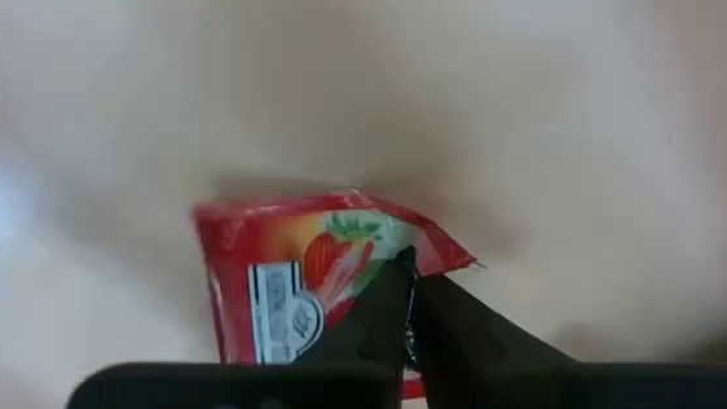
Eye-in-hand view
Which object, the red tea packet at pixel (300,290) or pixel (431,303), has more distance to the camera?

In this photo, of the red tea packet at pixel (300,290) and pixel (431,303), the more distant one is the red tea packet at pixel (300,290).

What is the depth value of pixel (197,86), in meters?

Looking through the camera, pixel (197,86) is about 0.085 meters away.

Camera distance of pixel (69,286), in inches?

Pixel (69,286) sits 4.2 inches from the camera.

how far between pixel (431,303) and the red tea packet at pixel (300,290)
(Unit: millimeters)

Going straight from pixel (431,303) to the red tea packet at pixel (300,290) covers 41 millimeters.

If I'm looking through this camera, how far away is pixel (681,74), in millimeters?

Pixel (681,74) sits 90 millimeters from the camera.

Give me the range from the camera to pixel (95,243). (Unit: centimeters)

In this image, the depth of pixel (95,243) is roughly 10.1 centimeters.

